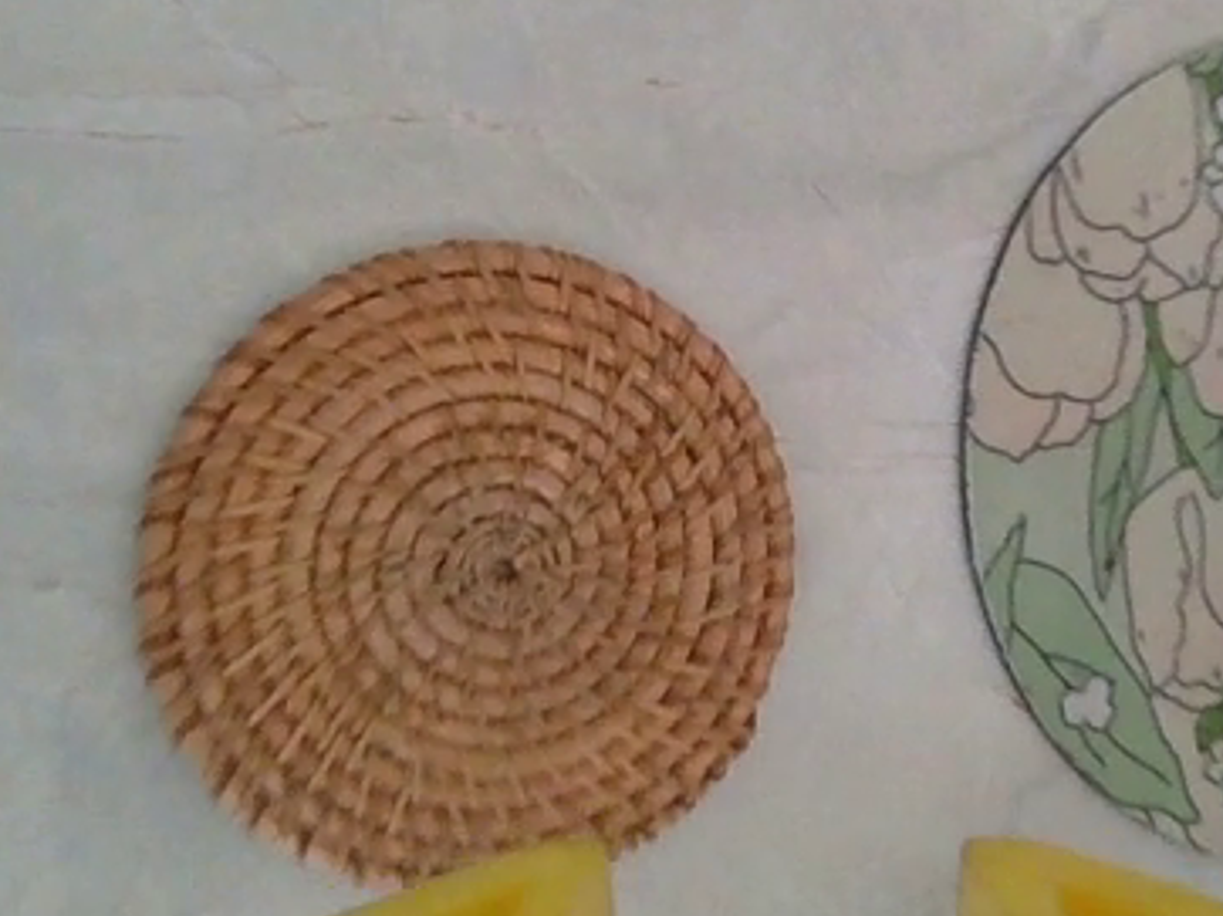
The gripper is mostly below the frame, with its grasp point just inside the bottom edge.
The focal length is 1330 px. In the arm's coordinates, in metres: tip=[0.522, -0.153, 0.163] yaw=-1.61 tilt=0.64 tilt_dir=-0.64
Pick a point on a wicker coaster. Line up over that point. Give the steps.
Wicker coaster: pixel (464, 562)
Spot straight below the gripper: (461, 673)
Offset right in the image ≈ 0.000 m
Offset up in the image ≈ 0.018 m
Image right, in the arm's axes = (cos(yaw), sin(yaw)) = (cos(-1.61), sin(-1.61)) = (-0.039, -0.999)
Image up, in the arm's axes = (-sin(yaw), cos(yaw)) = (0.999, -0.039)
Move = offset right * image right + offset up * image up = 0.000 * (-0.039, -0.999) + 0.018 * (0.999, -0.039) = (0.018, -0.001) m
Goal = tip + move = (0.522, -0.153) + (0.018, -0.001) = (0.540, -0.154) m
Length of the move = sqrt(0.018^2 + (-0.001)^2) = 0.018 m
Lined up before the move (within 0.02 m)? 0.018 < 0.02, so yes
